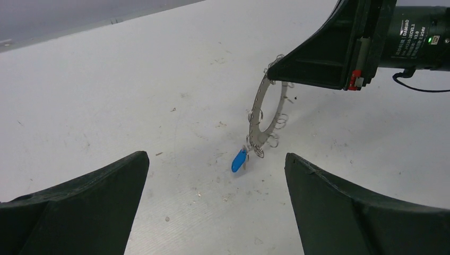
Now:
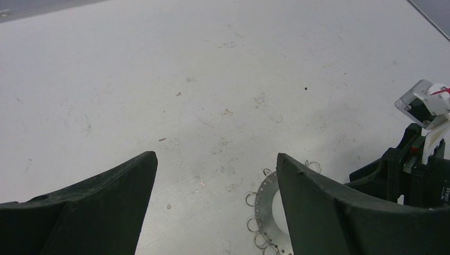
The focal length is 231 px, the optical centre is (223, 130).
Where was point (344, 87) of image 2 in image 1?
[332, 95]
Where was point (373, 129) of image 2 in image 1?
[363, 133]
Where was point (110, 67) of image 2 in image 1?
[107, 87]
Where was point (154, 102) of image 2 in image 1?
[150, 118]
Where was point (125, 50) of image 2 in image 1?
[121, 70]
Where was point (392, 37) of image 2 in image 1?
hidden
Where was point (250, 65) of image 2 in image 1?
[241, 78]
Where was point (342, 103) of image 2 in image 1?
[331, 110]
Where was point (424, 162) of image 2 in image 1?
moved
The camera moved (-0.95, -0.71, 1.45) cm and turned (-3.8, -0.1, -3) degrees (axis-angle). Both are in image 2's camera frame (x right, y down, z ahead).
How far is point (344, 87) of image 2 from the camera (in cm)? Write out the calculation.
Match in image 1: (332, 95)
Lens distortion: small
Corrected for the turn = (332, 95) rotated by (3.8, 0.1, 3) degrees = (336, 85)
Parallax in x = 336 - 344 = -8 px, too small to triangulate
Estimated depth ≈ 46.8 cm
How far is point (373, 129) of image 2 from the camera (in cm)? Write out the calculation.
Match in image 1: (363, 133)
Lens distortion: small
Corrected for the turn = (363, 133) rotated by (3.8, 0.1, 3) degrees = (364, 125)
Parallax in x = 364 - 373 = -9 px, too small to triangulate
Estimated depth ≈ 43.5 cm
